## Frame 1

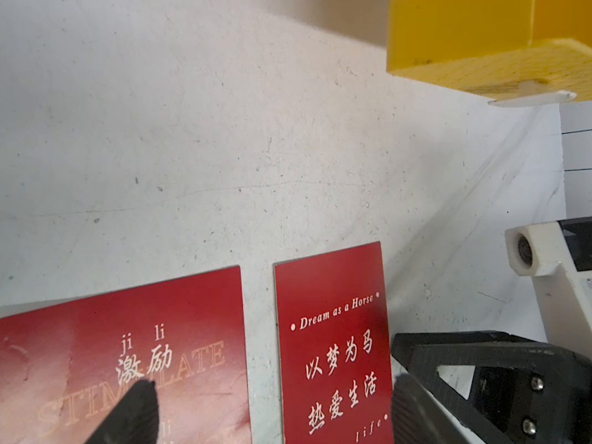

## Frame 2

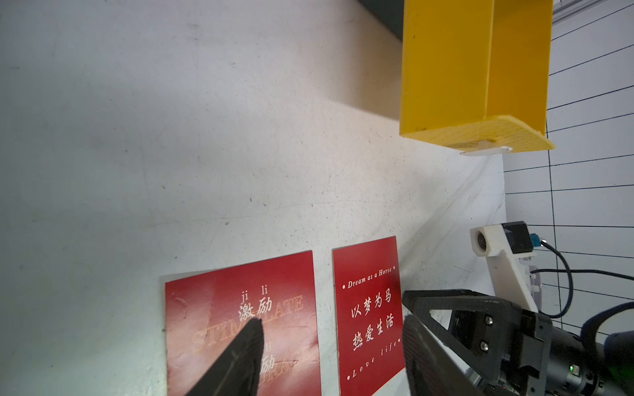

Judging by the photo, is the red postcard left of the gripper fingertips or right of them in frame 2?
Left

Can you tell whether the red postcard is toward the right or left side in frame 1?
Left

